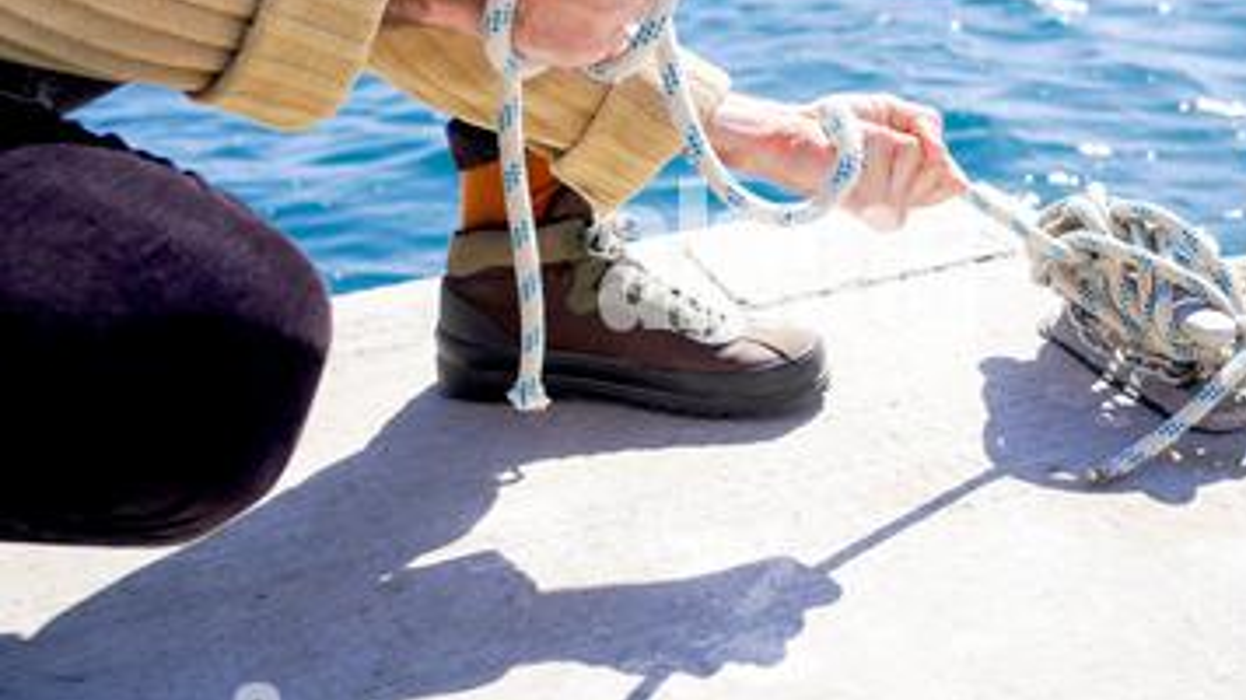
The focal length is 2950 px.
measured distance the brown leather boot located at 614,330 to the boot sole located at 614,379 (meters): 0.04
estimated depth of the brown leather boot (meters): 2.15
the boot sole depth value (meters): 2.16
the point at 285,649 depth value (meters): 1.86
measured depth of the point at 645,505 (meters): 2.02
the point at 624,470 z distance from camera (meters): 2.07
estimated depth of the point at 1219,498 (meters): 2.02
